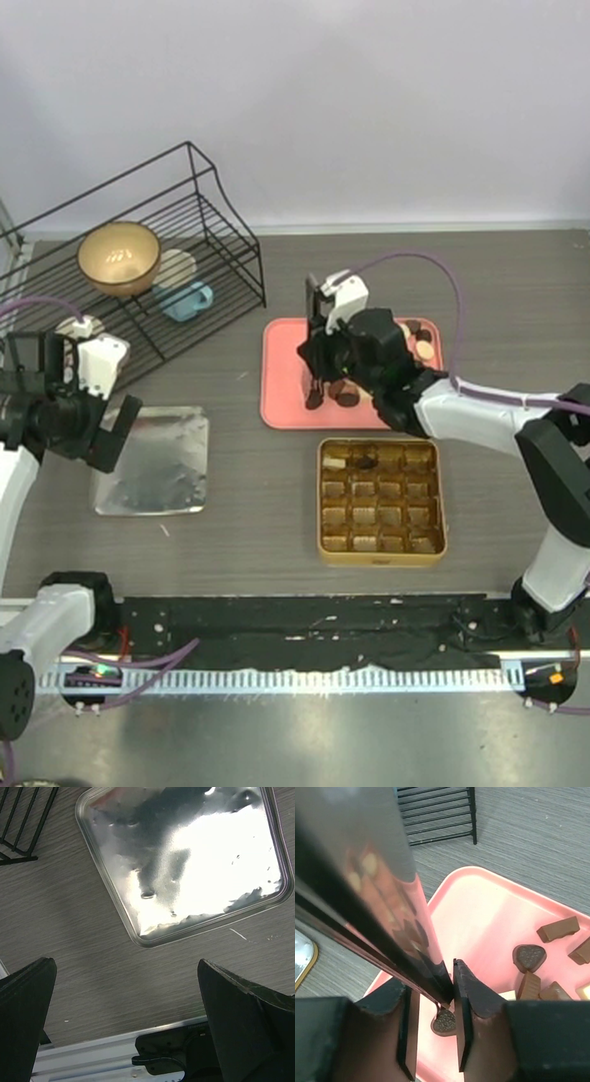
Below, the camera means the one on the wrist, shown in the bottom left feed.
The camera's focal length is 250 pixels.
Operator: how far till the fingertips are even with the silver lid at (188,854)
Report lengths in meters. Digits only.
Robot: 0.152
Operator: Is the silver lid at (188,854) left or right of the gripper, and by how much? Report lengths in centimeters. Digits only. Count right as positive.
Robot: +6.5
